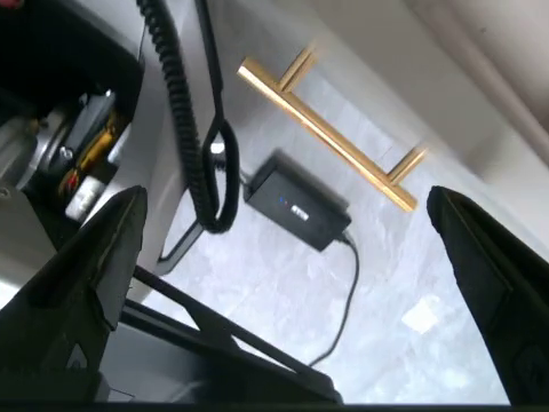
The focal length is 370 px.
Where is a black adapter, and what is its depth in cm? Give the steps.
Location: (291, 198)
Opposite edges: (281, 226), (316, 180)
Size in the image = √((316 − 281)² + (226 − 180)²) = 58 px
Physical size ≈ 12.4 cm
Depth = focal length × physical size / size in the image = 370 × 12.4 / 58 = 79.1 cm
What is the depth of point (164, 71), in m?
0.369
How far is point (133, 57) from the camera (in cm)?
39.7
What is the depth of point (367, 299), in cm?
96.4
